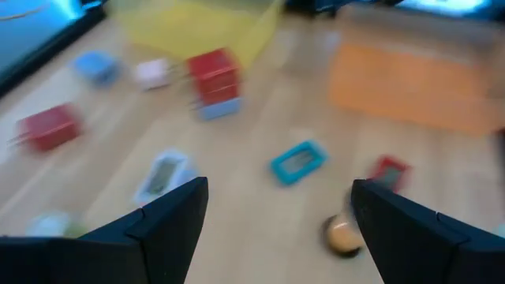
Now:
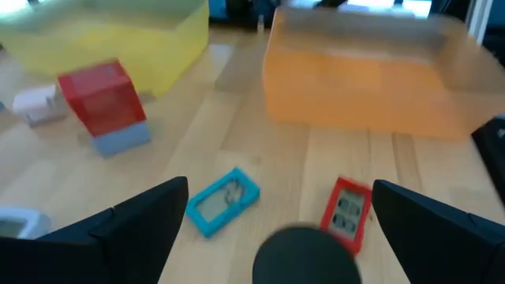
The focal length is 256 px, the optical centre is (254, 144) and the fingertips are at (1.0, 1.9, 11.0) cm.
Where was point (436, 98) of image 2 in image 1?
[469, 99]
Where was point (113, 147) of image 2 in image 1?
[213, 115]
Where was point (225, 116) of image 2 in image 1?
[294, 98]
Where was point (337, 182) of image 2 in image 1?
[381, 159]
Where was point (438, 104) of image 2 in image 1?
[470, 104]
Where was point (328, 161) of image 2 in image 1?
[375, 142]
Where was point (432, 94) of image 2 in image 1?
[466, 98]
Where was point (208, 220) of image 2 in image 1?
[289, 173]
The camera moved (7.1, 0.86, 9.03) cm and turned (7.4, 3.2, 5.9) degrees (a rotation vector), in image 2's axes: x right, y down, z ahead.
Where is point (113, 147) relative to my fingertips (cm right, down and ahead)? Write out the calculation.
Match in image 1: (213, 115)
Lens distortion: small
Corrected for the turn = (213, 115) rotated by (-7.4, -3.2, -5.9) degrees = (197, 153)
Disparity in x = 197 - 113 = 84 px
Pixels from centre = 197 - 254 = -57 px
Depth = (focal length * move right - pixels from centre * move ahead) / disparity = (256 * 7.1 - (-57) * 9.03) / 84 = (1817.6 - (-514.71)) / 84 = 2332.31 / 84 = 27.8 cm
Right of the camera ~ -15.5 cm
Down from the camera ~ 0.4 cm
From the fingertips = (right, down, depth) - fingertips = (-15.5, 0.4, 27.8) - (1.0, 1.9, 11.0) = (-16.5, -1.5, 16.8) cm
Is that point where the fingertips would close? no
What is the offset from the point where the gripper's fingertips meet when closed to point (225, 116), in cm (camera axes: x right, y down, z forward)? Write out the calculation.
Match in image 1: (294, 98)
Lens distortion: small
Corrected for the turn = (294, 98) rotated by (-7.4, -3.2, -5.9) degrees = (276, 129)
Disparity in x = 276 - 225 = 51 px
Pixels from centre = 276 - 254 = 22 px
Depth = (focal length * move right - pixels from centre * move ahead) / disparity = (256 * 7.1 - 22 * 9.03) / 51 = (1817.6 - 198.66) / 51 = 1618.94 / 51 = 31.7 cm
Right of the camera = (x - centre x) * depth / focal length = (225 - 254) * 31.7 / 256 = -3.6 cm
Down from the camera = (y - centre y) * depth / focal length = (116 - 144) * 31.7 / 256 = -3.5 cm
From the fingertips = (right, down, depth) - fingertips = (-3.6, -3.5, 31.7) - (1.0, 1.9, 11.0) = (-4.6, -5.4, 20.7) cm
Is that point where the fingertips would close? no
